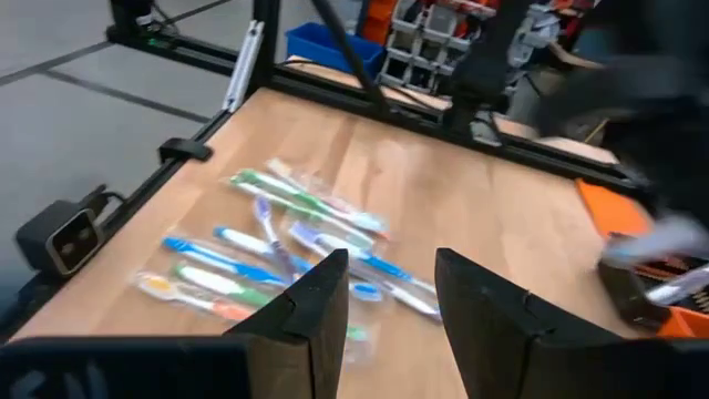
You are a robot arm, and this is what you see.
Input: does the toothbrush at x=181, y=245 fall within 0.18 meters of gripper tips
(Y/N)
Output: N.
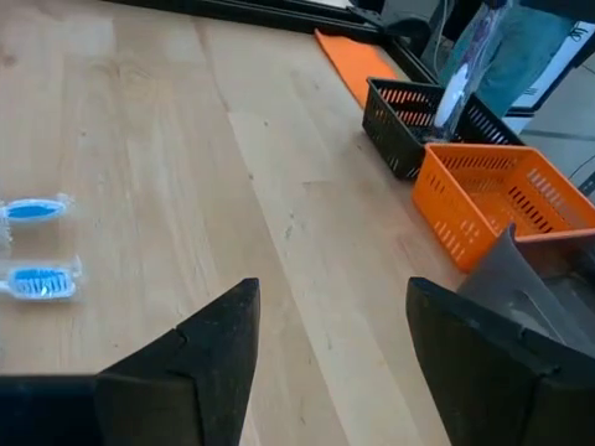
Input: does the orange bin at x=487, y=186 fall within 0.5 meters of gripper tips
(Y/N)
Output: Y.
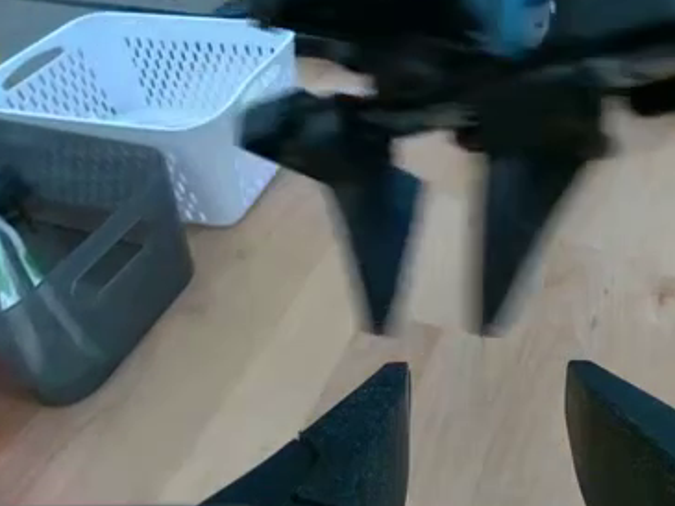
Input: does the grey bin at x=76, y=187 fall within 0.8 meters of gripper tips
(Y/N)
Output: Y.
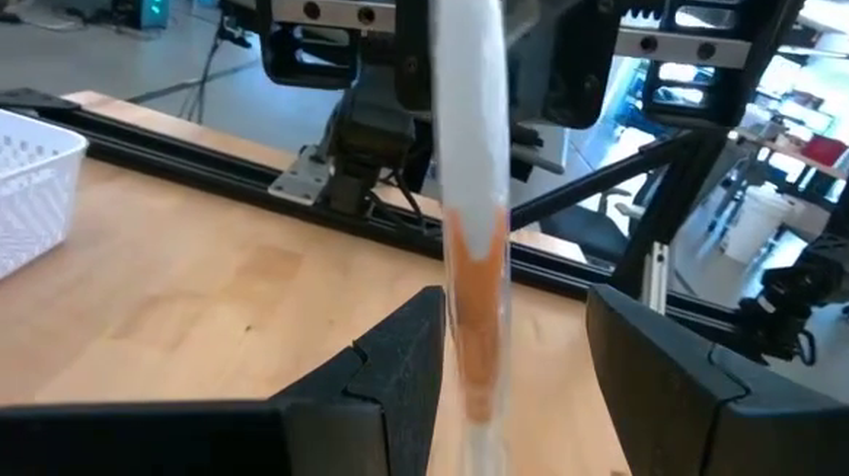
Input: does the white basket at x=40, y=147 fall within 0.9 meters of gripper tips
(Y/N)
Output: Y.
